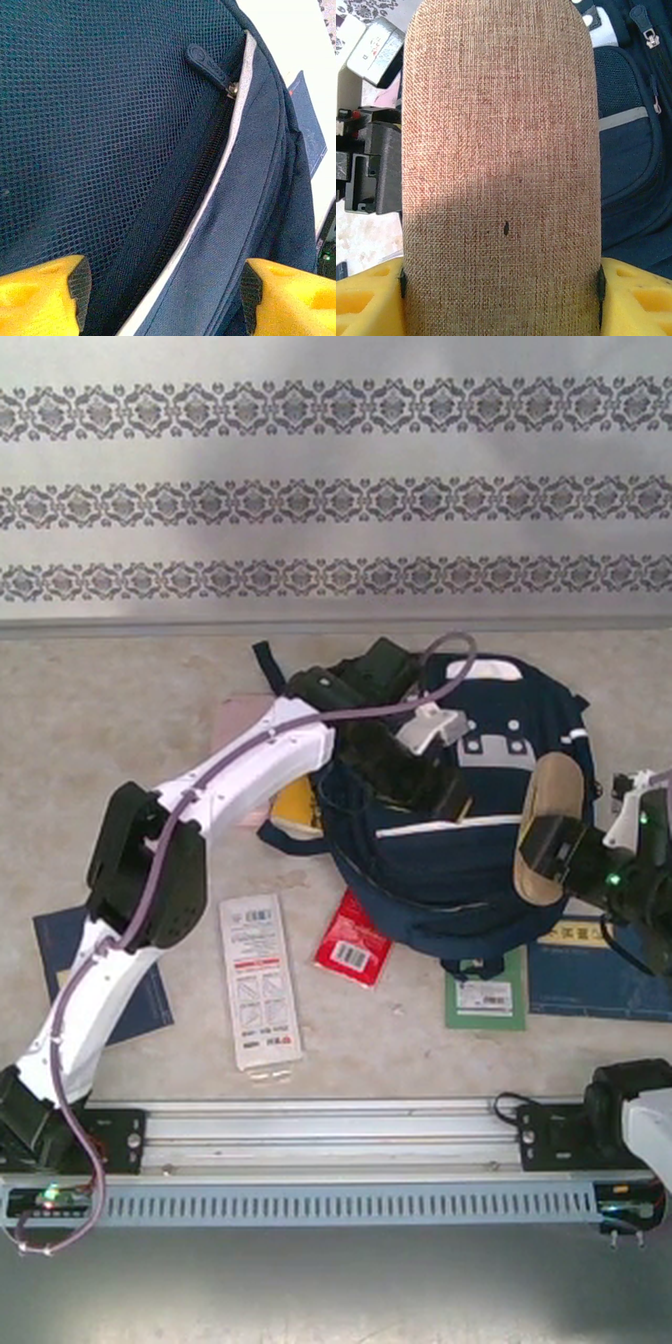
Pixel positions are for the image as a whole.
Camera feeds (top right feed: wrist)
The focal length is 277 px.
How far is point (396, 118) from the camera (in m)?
0.25
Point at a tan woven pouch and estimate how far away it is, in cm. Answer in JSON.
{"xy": [502, 140], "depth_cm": 7.2}
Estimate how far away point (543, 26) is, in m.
0.08
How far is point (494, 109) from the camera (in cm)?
7.2
